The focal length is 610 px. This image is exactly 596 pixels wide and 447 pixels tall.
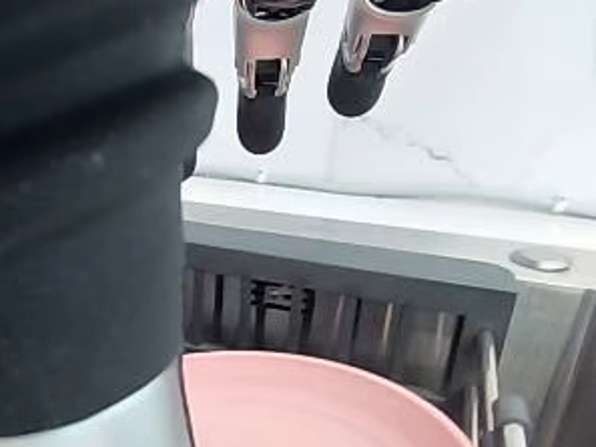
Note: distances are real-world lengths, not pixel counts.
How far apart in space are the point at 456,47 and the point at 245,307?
224 millimetres

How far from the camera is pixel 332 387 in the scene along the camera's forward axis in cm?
25.9

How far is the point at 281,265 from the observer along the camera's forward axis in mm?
324

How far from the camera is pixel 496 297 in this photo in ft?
0.99

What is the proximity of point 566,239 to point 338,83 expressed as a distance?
281mm

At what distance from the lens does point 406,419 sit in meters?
0.24

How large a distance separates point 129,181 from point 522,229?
41.8 cm

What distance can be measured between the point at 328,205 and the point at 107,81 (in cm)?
41.4

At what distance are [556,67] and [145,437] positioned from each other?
41.8cm

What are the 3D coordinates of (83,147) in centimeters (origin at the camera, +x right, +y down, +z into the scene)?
(-1.7, -0.6, 4.8)

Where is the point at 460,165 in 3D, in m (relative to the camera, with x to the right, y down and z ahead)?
(0.104, -0.036, 0.445)

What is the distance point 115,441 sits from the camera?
2.33 inches

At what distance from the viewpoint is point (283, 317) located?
1.079 ft

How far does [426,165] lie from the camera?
1.474 ft

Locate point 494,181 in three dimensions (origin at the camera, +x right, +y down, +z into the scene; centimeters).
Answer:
(12.5, -2.5, 44.4)

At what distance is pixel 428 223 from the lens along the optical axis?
0.45 metres

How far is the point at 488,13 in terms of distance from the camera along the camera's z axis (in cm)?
42.8
